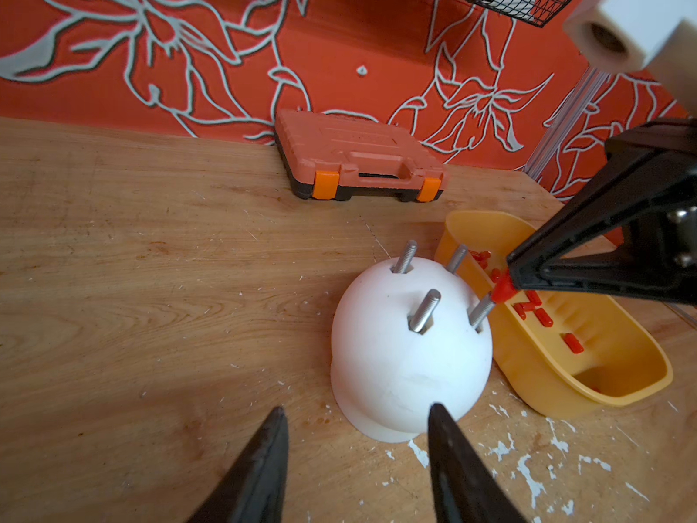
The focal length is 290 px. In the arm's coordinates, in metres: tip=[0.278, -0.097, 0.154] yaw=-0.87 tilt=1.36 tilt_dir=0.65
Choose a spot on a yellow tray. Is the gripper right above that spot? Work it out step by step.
Yellow tray: pixel (566, 384)
Where the gripper would land: (298, 521)
Gap right in the image ≈ 0.200 m
Gap up in the image ≈ 0.080 m
Image right, in the arm's axes = (cos(yaw), sin(yaw)) = (cos(-0.87), sin(-0.87)) = (0.645, -0.764)
Image up, in the arm's axes = (-sin(yaw), cos(yaw)) = (0.764, 0.645)
Move = gap right · image right + gap up · image up = 0.200 · (0.645, -0.764) + 0.080 · (0.764, 0.645) = (0.190, -0.101) m
Target = tip + move = (0.278, -0.097) + (0.190, -0.101) = (0.468, -0.198) m
Length of the move = √(0.190² + (-0.101)²) = 0.215 m
Lined up (within 0.02 m)? 0.215 ≥ 0.02, so no
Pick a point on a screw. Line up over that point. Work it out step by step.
Screw: pixel (417, 320)
Where the gripper would land: (298, 521)
Gap right in the image ≈ 0.043 m
Gap up in the image ≈ 0.065 m
Image right, in the arm's axes = (cos(yaw), sin(yaw)) = (cos(-0.87), sin(-0.87)) = (0.645, -0.764)
Image up, in the arm's axes = (-sin(yaw), cos(yaw)) = (0.764, 0.645)
Move = gap right · image right + gap up · image up = 0.043 · (0.645, -0.764) + 0.065 · (0.764, 0.645) = (0.077, 0.009) m
Target = tip + move = (0.278, -0.097) + (0.077, 0.009) = (0.355, -0.088) m
Length of the move = √(0.077² + 0.009²) = 0.078 m
Lined up already (within 0.02 m)? 0.078 ≥ 0.02, so no
